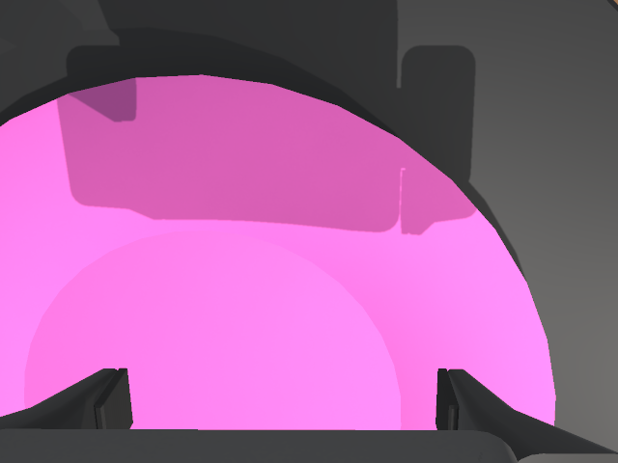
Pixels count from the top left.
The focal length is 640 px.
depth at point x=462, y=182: 8.2 in
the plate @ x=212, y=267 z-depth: 8.6 in
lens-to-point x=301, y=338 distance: 8.7 in
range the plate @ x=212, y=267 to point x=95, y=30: 3.3 in
